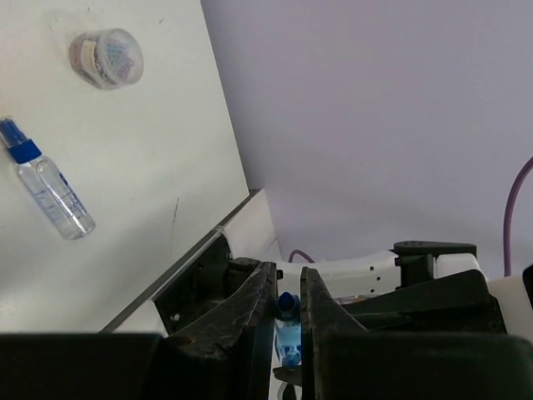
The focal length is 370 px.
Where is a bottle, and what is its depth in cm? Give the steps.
Location: (41, 175)
Edge pixels: (28, 188), (56, 168)
Apparent span = sqrt((56 - 28)^2 + (188 - 168)^2) = 34 px
Actual span ≈ 3.2 cm
Distance from the camera = focal length * actual span / apparent span = 370 * 3.2 / 34 = 34.8 cm
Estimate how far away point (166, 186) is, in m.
0.55
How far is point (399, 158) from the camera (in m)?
0.71
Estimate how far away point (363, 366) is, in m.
0.03
